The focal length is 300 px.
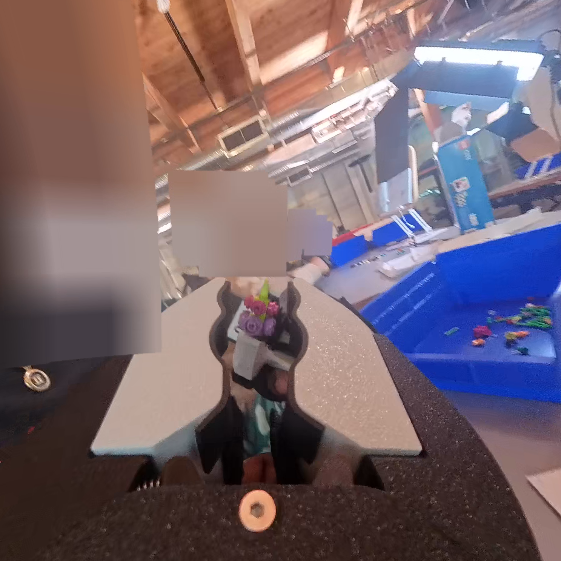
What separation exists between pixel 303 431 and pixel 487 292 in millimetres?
579

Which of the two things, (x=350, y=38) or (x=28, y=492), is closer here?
(x=28, y=492)

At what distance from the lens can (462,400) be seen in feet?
1.090

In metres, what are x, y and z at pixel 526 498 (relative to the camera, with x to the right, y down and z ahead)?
(0.170, 0.153, 0.211)

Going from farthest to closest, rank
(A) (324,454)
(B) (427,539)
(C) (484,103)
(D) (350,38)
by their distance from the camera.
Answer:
(D) (350,38) > (C) (484,103) > (A) (324,454) > (B) (427,539)

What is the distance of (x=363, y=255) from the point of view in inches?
64.68

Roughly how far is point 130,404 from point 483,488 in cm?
7.5

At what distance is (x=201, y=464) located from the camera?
70 millimetres

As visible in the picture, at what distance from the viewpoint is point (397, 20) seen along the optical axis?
15.255 feet

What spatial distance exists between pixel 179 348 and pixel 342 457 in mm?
52

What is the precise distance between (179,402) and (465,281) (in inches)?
23.52

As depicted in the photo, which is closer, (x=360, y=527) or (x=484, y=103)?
(x=360, y=527)

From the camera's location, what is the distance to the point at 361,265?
1.313 meters

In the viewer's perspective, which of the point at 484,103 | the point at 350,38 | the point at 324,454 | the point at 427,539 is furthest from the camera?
the point at 350,38

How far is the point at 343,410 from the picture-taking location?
0.070m

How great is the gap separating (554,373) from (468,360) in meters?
0.061

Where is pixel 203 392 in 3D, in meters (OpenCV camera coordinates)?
(-0.019, 0.028, 0.072)

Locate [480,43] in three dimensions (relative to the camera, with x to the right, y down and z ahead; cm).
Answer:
(46.1, -54.6, 78.2)

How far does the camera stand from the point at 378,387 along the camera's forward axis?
0.077 meters

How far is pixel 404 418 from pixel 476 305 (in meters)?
0.569

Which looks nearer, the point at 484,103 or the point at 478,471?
the point at 478,471

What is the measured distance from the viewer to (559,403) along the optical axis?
0.280 meters

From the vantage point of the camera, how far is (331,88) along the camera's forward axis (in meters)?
4.670
